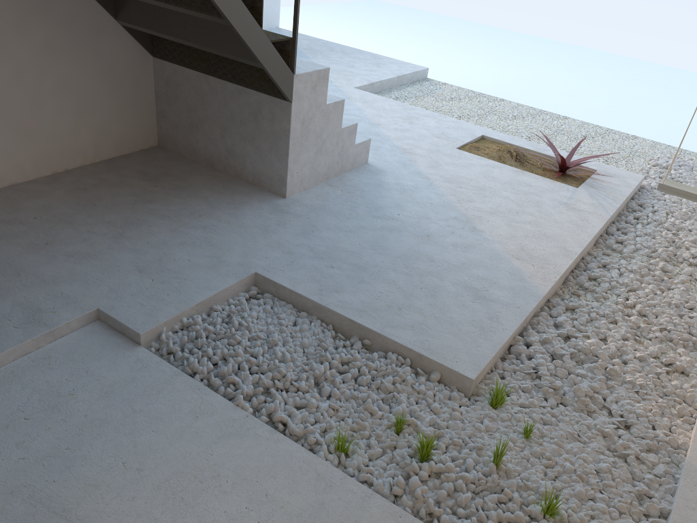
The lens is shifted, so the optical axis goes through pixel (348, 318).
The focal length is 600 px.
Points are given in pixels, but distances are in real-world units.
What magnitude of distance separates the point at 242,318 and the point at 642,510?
180cm

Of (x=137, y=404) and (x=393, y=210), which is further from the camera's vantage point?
(x=393, y=210)

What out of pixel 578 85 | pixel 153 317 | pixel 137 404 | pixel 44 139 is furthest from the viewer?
pixel 578 85

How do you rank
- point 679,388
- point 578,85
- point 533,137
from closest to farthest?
point 679,388 < point 533,137 < point 578,85

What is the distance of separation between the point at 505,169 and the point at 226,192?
2188 mm

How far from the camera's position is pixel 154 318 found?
2565 mm

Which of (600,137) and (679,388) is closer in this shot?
(679,388)

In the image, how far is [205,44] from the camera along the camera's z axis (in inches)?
126

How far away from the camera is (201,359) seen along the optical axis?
2490 millimetres

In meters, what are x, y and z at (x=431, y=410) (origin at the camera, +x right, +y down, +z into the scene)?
(0.34, 0.38, 2.47)

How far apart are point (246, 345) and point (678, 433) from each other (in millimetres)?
1847

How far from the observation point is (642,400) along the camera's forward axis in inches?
105

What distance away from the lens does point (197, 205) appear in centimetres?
348

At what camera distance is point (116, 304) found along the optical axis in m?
2.62

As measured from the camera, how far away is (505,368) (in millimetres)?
2686

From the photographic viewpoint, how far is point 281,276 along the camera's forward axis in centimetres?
296

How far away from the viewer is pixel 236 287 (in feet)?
9.47

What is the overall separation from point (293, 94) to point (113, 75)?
1192 millimetres

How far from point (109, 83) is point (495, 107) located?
424 centimetres

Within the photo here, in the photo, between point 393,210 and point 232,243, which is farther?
point 393,210

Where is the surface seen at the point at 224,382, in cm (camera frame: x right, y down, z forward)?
(-50, 26, 242)

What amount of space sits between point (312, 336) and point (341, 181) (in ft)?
5.37

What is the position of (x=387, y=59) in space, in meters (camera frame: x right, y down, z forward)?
(0.48, -3.15, 7.32)
